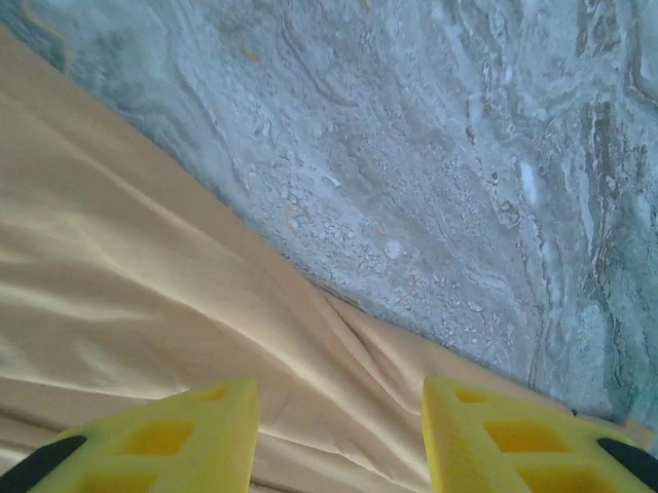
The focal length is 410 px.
Query: Along the gripper's axis, how far is the t-shirt at (134, 298) ahead of the jaws in centimetres? No need to be exact. Number only.
Result: 7
Query: The gripper needs to line up with the t-shirt at (134, 298); what side-to-side move does that take in centimetres? No need to be exact.
Result: left: 8
